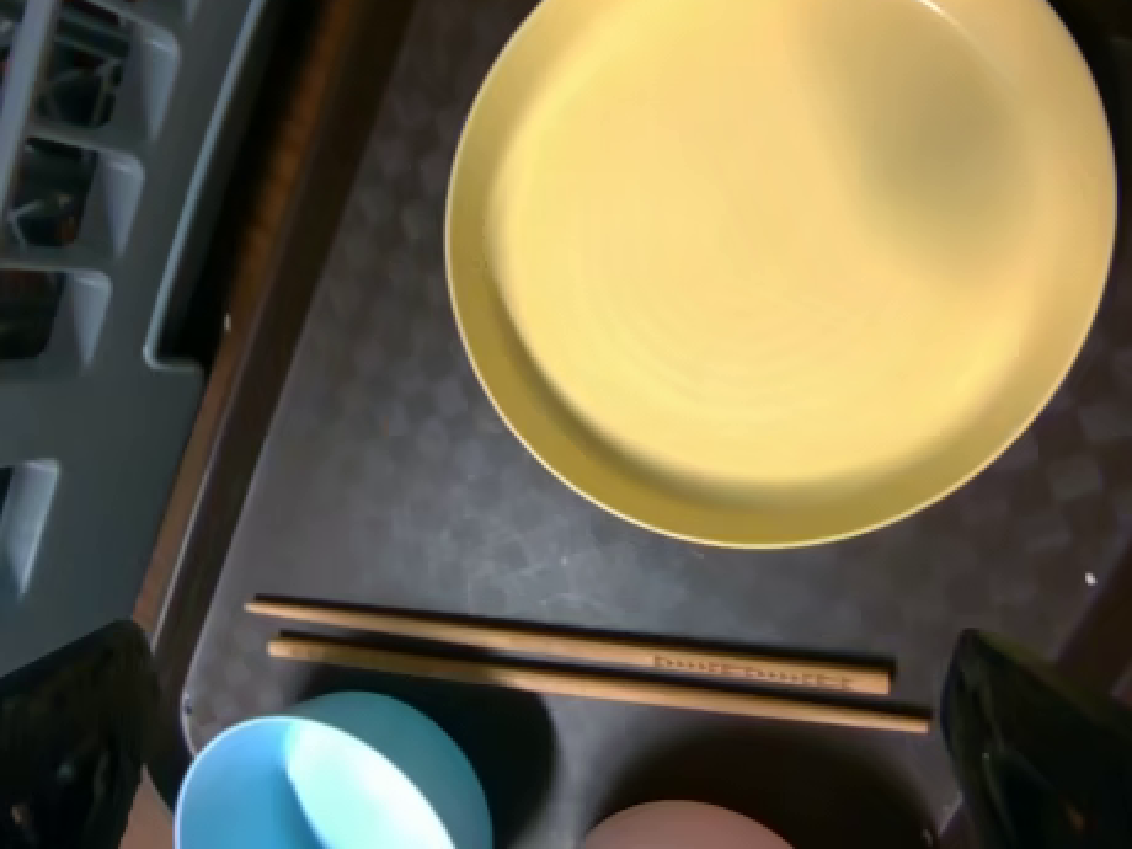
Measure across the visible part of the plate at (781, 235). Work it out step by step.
Physical size: about 18.7 cm
Opposite edges: (446, 255), (1111, 255)
Size in pixels = 1111 - 446 = 665 px
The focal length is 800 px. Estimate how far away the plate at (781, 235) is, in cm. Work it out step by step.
Distance = focal length * physical size / size in pixels = 800 * 18.7 / 665 = 22.5 cm
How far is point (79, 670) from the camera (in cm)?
8.1
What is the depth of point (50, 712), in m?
0.076
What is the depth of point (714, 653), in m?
0.265
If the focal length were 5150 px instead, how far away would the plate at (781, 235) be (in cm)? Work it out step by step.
Distance = focal length * physical size / size in pixels = 5150 * 18.7 / 665 = 144.8 cm
